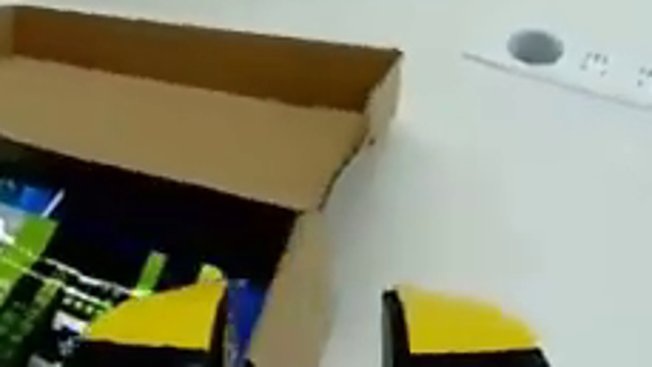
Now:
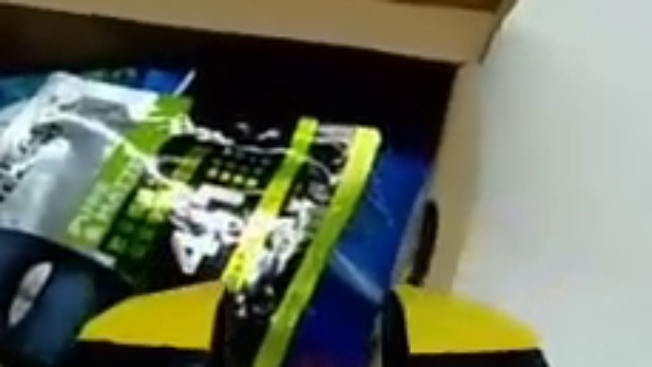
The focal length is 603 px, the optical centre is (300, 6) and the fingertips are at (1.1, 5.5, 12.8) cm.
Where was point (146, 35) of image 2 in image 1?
[20, 151]
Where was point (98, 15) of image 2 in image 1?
out of view
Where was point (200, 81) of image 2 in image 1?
[68, 201]
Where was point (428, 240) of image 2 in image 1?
out of view
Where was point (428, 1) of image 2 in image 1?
[309, 103]
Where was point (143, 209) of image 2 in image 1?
[8, 328]
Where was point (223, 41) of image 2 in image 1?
[85, 165]
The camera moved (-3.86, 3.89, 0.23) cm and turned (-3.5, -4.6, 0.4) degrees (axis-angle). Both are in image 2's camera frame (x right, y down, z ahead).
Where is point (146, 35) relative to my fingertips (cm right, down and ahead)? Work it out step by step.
Match in image 1: (20, 151)
Lens distortion: too large to triangulate
Depth by eye ≈ 26.2 cm
Right of the camera ≈ -6.9 cm
Down from the camera ≈ 1.3 cm
From the fingertips = (right, down, depth) - fingertips = (-6.9, 1.3, 26.2) - (1.1, 5.5, 12.8) = (-8.0, -4.2, 13.4) cm
Is that point where the fingertips would close? no
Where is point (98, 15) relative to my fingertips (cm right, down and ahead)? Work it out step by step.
Match in image 1: out of view, so can't triangulate
Depth by eye ≈ 27.1 cm
Right of the camera ≈ -9.5 cm
Down from the camera ≈ 0.4 cm
From the fingertips = (right, down, depth) - fingertips = (-9.5, 0.4, 27.1) - (1.1, 5.5, 12.8) = (-10.6, -5.1, 14.3) cm
Is that point where the fingertips would close? no
